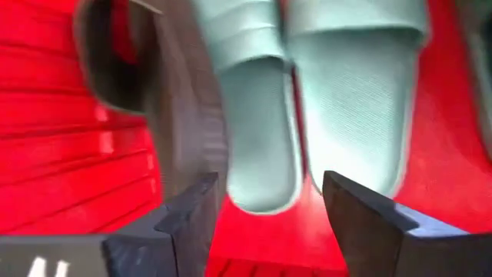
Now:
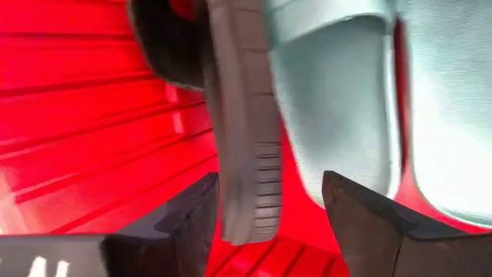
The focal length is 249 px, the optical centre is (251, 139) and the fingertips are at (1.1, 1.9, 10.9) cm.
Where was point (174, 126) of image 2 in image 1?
[101, 144]
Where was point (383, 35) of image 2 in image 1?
[283, 73]
